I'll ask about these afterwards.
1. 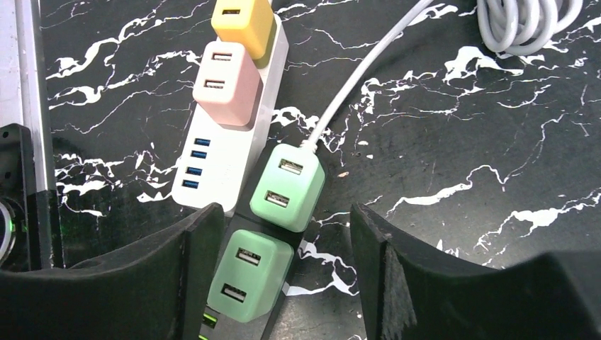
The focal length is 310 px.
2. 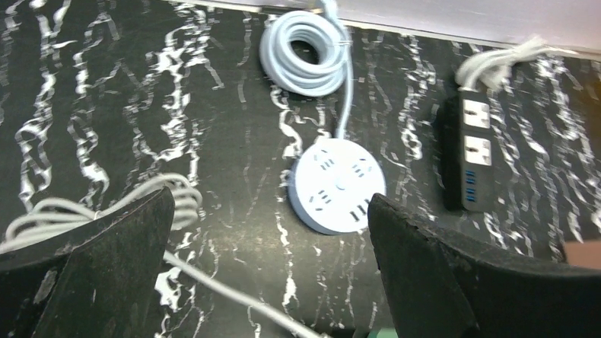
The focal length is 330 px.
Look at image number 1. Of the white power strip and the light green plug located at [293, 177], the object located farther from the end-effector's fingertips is the white power strip.
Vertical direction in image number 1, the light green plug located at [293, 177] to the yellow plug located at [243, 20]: up.
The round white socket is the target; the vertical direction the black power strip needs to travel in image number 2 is down.
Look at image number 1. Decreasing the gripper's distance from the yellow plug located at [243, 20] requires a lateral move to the left.
